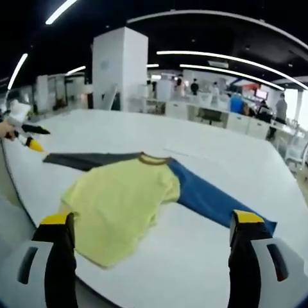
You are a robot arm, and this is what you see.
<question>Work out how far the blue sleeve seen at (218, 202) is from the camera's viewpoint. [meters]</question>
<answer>~0.341 meters.</answer>
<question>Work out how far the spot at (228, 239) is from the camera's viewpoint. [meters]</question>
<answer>~0.236 meters.</answer>
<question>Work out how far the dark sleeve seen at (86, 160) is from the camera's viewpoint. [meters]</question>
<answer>~0.513 meters.</answer>
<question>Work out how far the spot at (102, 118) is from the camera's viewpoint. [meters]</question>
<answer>~1.137 meters.</answer>
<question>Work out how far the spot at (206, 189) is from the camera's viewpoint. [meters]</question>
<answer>~0.392 meters.</answer>
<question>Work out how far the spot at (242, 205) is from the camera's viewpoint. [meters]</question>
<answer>~0.322 meters.</answer>
